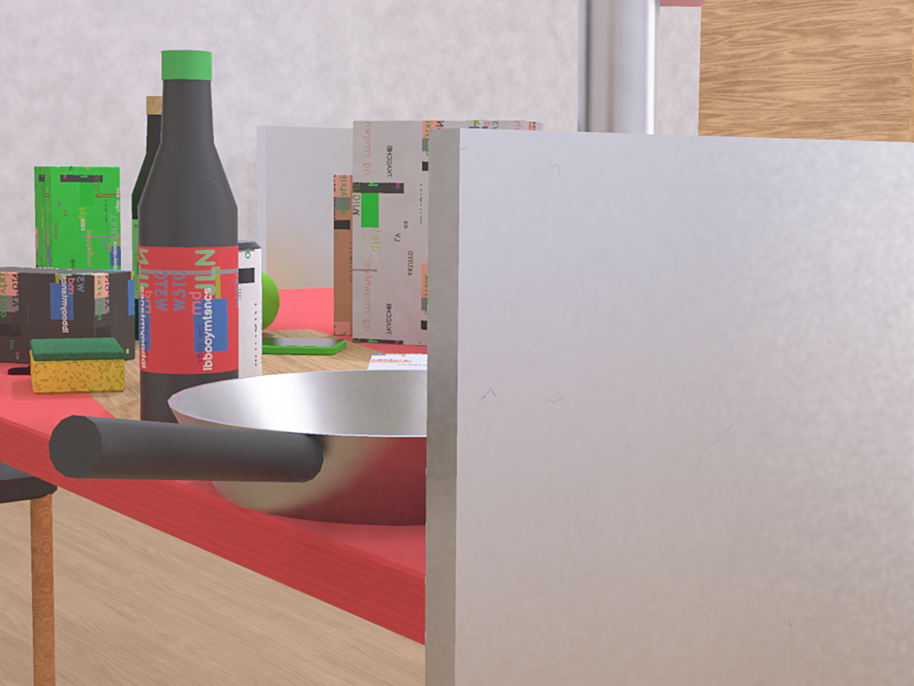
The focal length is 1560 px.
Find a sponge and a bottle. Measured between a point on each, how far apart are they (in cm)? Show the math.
Sponge: pixel (77, 366), depth ≈ 112.3 cm
Bottle: pixel (186, 247), depth ≈ 92.1 cm
Difference across the image ≈ 13.5 cm
Depth difference = 112.3 − 92.1 = 20.2 cm
Distance = √(difference across the image² + depth difference²) = √(13.5² + 20.2²) = 24.3 cm
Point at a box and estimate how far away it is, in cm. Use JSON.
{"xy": [64, 308], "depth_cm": 128.1}
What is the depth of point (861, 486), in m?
0.72
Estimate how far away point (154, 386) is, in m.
0.93
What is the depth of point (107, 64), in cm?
444.7
